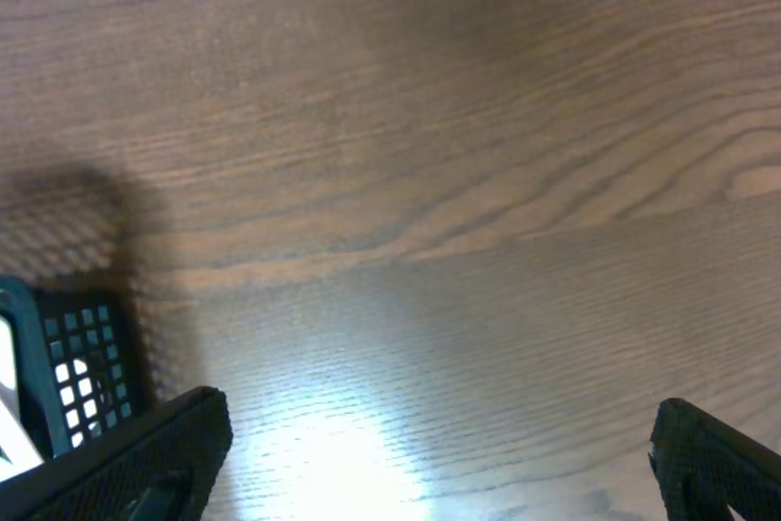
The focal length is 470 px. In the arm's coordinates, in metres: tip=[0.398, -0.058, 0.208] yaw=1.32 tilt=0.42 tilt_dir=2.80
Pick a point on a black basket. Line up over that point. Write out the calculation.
Black basket: at (80, 374)
Where the gripper would land: (424, 308)
Gap right in the image ≈ -0.187 m
Gap up in the image ≈ -0.031 m
Image right, in the arm's axes = (cos(yaw), sin(yaw)) = (cos(1.32), sin(1.32)) = (0.248, 0.969)
Image up, in the arm's axes = (-sin(yaw), cos(yaw)) = (-0.969, 0.248)
Move = gap right · image right + gap up · image up = -0.187 · (0.248, 0.969) + (-0.031) · (-0.969, 0.248) = (-0.016, -0.189) m
Goal = tip + move = (0.398, -0.058) + (-0.016, -0.189) = (0.382, -0.247) m
Distance to move = √((-0.016)² + (-0.189)²) = 0.190 m
Lined up already (within 0.02 m)? 0.190 ≥ 0.02, so no
